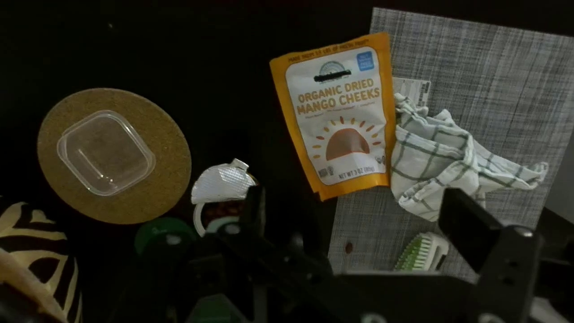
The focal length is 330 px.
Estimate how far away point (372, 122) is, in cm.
41.3
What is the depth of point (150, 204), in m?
0.442
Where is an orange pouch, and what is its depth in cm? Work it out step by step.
Position in the image: (332, 79)
Edges: (328, 46), (361, 189)
Span in pixels = √((361 - 328)² + (189 - 46)²) = 147 px
Physical span ≈ 17.7 cm
Depth = focal length × physical span / span in pixels = 330 × 17.7 / 147 = 39.7 cm
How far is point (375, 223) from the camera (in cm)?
49.4
